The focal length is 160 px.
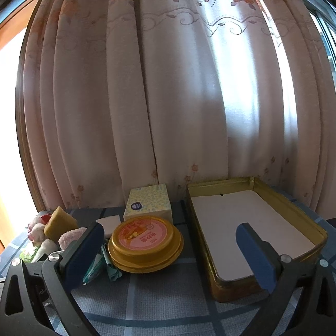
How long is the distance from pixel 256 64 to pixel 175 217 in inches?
17.55

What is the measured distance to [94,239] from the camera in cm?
8.6

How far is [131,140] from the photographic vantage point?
0.348m

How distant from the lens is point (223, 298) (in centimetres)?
13.3

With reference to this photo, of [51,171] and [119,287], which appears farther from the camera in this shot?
[51,171]

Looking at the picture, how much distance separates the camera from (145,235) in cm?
21.5

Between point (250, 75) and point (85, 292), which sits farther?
point (250, 75)

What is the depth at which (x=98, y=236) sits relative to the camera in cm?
9.1

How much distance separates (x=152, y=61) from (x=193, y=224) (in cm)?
35.5

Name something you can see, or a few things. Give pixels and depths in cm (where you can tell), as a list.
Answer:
- gold tin tray [320, 229]
- yellow floral tissue box [149, 202]: 31.8 cm
- round gold lidded container [145, 243]: 20.0 cm
- pink curtain [168, 103]: 33.2 cm

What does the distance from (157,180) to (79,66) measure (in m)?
0.350

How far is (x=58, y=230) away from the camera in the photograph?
0.771 ft

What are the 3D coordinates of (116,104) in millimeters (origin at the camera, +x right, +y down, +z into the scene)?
(-112, -140, 313)

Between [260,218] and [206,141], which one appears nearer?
[260,218]

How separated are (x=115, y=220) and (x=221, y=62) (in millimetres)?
447

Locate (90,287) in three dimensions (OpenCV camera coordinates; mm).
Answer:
(-118, 178, 165)

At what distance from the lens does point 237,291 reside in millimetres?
128

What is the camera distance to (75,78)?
0.273 metres
